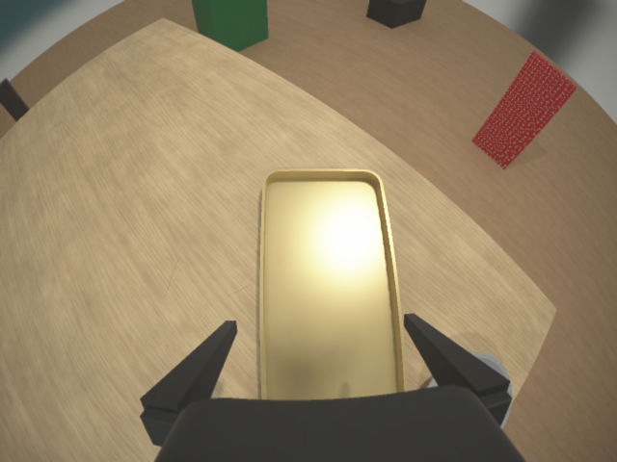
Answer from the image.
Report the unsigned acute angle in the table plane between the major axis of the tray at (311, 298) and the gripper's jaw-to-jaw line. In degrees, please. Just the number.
89
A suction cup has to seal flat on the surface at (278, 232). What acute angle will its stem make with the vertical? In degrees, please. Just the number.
0
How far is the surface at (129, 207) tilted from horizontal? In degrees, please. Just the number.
0
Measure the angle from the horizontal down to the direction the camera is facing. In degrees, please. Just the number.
67
